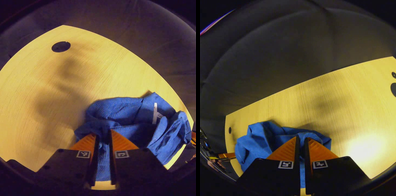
Please report the distance between the lens and the point at (141, 153).
A: 12.1 cm
B: 6.3 cm
B

Looking at this photo, what's the depth of the point at (146, 150)?
A: 13.3 cm
B: 6.6 cm
B

What's the spatial distance between the point at (142, 156) and the point at (114, 154)?
A: 1.8 cm
B: 2.8 cm
C: 1.2 cm
D: 4.3 cm
B

How far away does the point at (142, 156) sit from the point where this was shot?
A: 5.7 cm
B: 45.7 cm
C: 11.4 cm
D: 22.8 cm
A

Which is nearest the camera out of the point at (114, 154) and the point at (85, 144)?
A: the point at (114, 154)
B: the point at (85, 144)
A

